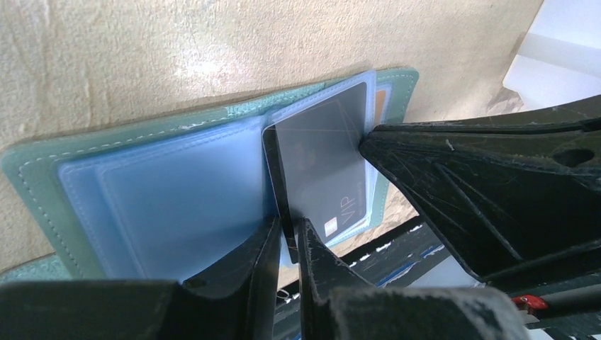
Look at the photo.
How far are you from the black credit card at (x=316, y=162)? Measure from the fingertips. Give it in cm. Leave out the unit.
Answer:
3.3
